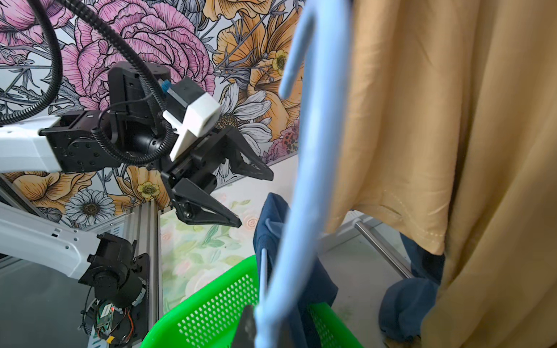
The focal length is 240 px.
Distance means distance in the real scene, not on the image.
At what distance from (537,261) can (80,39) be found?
0.770 m

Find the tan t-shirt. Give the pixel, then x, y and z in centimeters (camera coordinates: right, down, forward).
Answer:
[482,136], at (12.7, -2.2, 16.3)

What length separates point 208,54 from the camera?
2.038 feet

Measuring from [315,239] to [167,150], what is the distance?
10.90 inches

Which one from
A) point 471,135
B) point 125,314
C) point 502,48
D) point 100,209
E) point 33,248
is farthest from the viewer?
point 100,209

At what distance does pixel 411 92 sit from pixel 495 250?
13.2cm

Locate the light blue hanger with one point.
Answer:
[314,136]

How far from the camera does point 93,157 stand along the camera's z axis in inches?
11.63

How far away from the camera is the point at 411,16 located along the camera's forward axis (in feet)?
0.448

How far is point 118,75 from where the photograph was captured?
264 millimetres

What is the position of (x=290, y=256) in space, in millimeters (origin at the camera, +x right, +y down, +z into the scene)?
(3, 20, 63)

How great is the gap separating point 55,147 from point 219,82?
1.469 feet

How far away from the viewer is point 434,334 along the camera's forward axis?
28.8 centimetres

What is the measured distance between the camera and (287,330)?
80mm

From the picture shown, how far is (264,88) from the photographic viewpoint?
2.397ft

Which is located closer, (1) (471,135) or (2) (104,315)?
(1) (471,135)

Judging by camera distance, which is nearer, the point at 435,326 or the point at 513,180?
the point at 513,180

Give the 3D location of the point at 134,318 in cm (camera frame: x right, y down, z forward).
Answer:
(-28.2, 26.2, 45.1)

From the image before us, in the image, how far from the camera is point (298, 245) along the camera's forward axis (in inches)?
2.39
